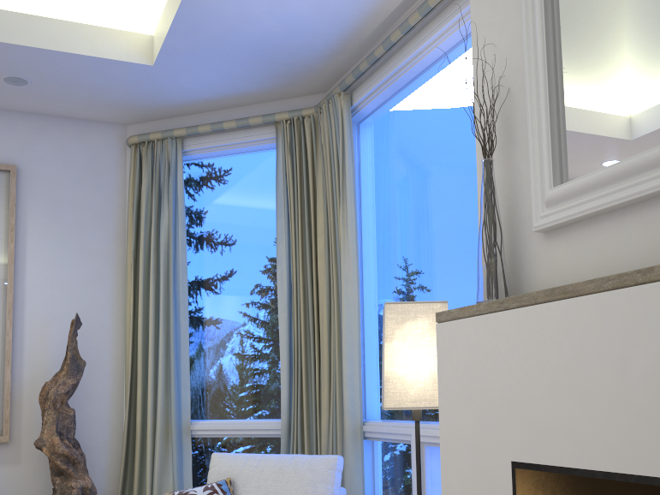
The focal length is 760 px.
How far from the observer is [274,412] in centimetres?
388

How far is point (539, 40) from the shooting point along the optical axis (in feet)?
5.62

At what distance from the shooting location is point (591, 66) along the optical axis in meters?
1.59

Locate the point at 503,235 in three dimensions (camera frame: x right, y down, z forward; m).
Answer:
(0.42, -0.03, 1.84)

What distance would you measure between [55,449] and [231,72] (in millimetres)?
2030

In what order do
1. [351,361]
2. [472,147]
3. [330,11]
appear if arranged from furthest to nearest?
[351,361], [330,11], [472,147]

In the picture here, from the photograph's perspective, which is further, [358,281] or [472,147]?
[358,281]

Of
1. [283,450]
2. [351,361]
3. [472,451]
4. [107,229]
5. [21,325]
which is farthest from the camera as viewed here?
[107,229]

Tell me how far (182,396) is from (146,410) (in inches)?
8.8

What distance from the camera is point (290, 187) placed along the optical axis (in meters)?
3.94

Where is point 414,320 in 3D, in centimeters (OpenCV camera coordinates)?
(25, 22, 223)

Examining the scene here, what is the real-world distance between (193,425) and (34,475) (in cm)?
86

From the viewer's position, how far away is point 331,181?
3.73m

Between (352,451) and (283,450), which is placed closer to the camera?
(352,451)

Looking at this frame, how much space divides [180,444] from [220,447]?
0.21 m

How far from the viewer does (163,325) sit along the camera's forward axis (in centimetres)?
402

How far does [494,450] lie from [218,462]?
173 cm

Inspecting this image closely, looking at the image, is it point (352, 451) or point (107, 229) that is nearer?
point (352, 451)

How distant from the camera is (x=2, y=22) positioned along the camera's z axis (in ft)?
11.3

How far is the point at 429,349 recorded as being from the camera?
2211mm

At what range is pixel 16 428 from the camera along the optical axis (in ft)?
12.7

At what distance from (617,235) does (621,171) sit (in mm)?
129

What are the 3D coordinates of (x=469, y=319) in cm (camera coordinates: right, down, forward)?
(33, 17, 177)
